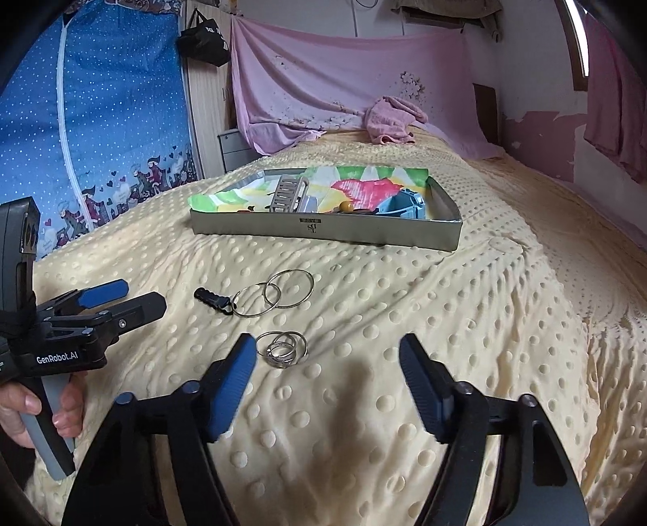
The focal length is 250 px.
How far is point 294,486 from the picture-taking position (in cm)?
8.6

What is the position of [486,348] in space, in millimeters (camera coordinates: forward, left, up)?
(143, -114, -54)

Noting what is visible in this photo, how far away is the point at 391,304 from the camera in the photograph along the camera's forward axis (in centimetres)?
18.2

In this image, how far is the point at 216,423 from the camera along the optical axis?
0.062 metres

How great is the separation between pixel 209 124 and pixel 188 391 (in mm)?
1646

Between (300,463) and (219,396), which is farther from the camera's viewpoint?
(300,463)

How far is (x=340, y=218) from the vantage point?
0.251m

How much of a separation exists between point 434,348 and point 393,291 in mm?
63

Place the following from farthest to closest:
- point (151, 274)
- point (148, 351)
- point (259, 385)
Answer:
point (151, 274)
point (148, 351)
point (259, 385)

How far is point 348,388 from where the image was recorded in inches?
5.05

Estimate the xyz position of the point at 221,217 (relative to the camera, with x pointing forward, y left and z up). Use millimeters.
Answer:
(284, 128, 68)

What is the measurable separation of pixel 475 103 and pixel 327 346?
6.184 feet

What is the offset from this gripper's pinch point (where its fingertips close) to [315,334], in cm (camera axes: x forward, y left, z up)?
(4.3, 0.8, -0.7)

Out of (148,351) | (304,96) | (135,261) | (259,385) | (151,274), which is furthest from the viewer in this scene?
(304,96)

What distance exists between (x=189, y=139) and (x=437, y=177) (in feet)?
3.971

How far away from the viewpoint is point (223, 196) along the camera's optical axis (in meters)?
0.380

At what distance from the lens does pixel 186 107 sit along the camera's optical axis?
0.956 meters

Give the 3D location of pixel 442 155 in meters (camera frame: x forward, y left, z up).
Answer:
(0.774, -0.437, 0.433)

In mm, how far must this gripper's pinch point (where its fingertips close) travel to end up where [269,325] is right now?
69

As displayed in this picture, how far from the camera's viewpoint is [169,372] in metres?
0.143

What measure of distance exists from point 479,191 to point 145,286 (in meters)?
0.595

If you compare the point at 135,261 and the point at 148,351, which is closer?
the point at 148,351

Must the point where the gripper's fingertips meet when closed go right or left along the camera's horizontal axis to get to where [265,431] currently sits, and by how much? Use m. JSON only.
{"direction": "left", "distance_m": 0.033}

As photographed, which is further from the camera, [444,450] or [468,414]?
[444,450]

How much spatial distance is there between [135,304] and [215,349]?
6.7 centimetres

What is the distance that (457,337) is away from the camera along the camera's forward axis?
151mm

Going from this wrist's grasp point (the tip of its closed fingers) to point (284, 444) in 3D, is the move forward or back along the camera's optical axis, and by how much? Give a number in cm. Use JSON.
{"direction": "back", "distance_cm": 2.5}
